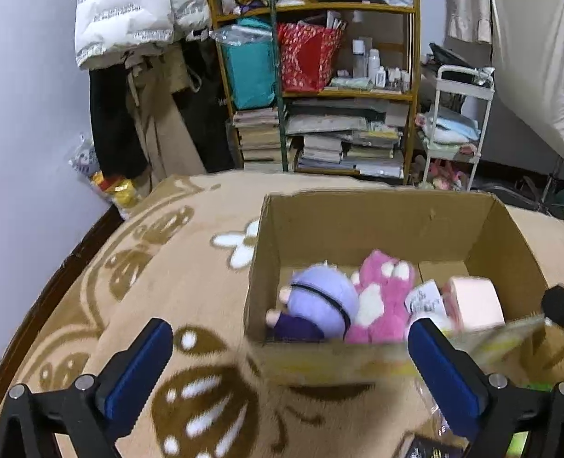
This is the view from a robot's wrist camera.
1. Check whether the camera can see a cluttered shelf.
yes
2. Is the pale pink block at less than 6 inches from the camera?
no
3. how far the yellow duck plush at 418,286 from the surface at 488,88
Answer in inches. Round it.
no yellow duck plush in this image
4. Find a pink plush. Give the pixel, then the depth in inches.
380,296, 10 inches
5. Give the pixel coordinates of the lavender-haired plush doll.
323,300
